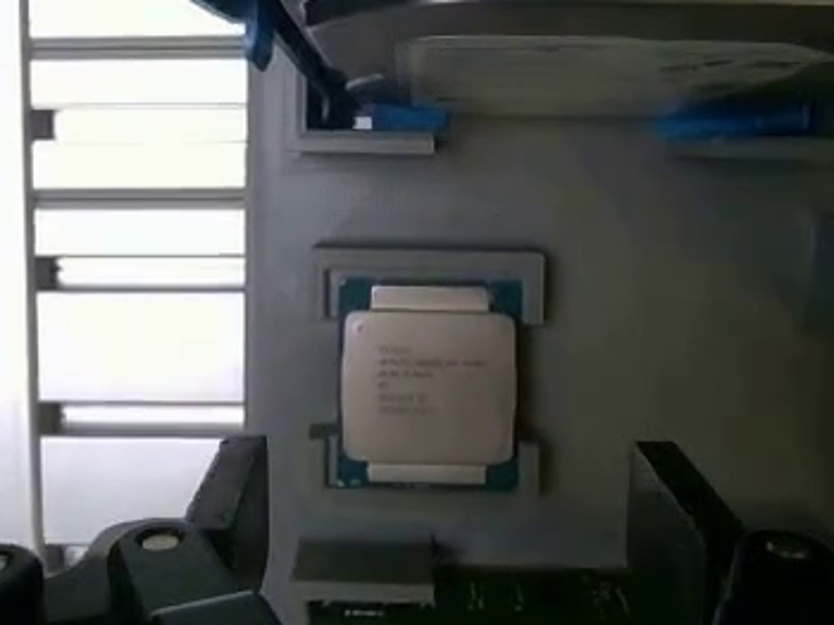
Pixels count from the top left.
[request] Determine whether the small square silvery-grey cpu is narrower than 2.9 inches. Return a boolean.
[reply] True
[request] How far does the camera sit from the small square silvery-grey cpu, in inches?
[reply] 8.9
